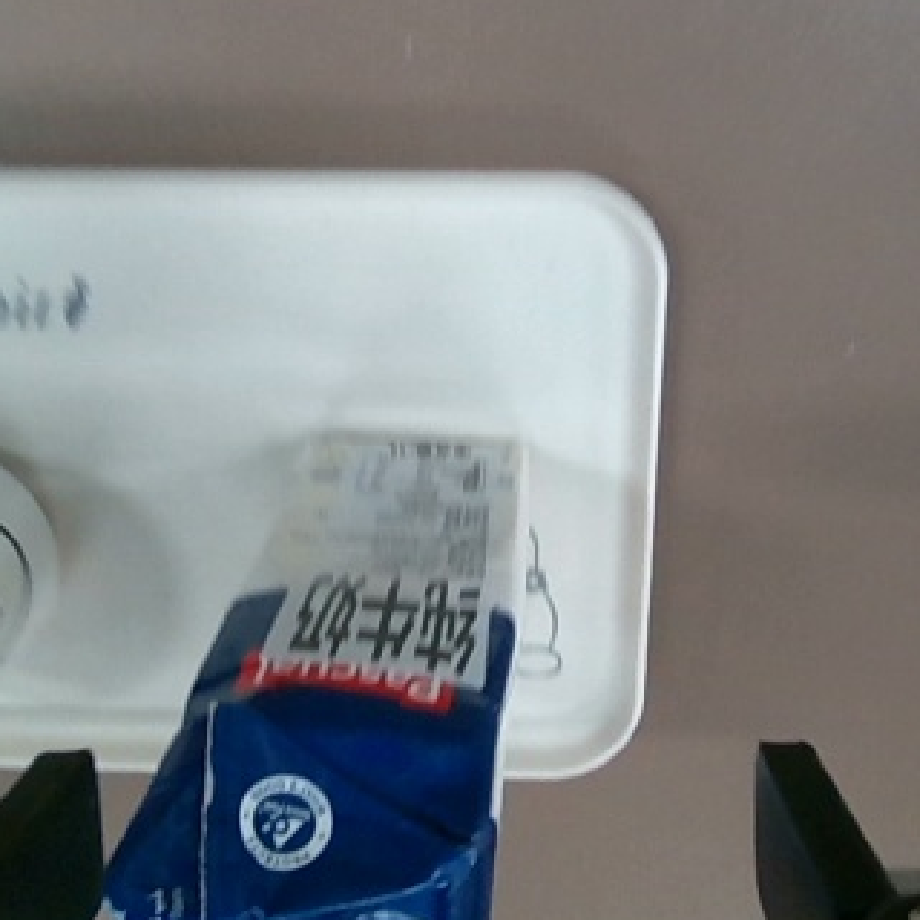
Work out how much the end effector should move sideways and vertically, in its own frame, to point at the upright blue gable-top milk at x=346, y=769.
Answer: Left 0.7 inches and down 1.0 inches.
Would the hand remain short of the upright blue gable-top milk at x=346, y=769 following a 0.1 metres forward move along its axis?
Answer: No.
